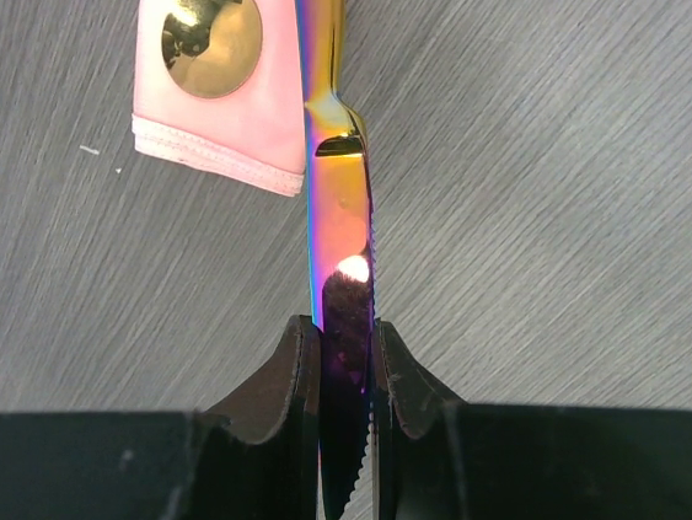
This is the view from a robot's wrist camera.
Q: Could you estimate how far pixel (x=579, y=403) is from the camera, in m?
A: Roughly 0.233 m
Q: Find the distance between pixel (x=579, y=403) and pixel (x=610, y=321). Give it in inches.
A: Roughly 1.9 in
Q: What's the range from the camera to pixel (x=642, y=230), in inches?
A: Roughly 7.8 in
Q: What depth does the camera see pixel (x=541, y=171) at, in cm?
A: Roughly 19.9 cm
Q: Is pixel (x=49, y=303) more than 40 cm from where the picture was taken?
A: Nope
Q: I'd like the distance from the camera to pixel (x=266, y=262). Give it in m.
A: Roughly 0.245 m
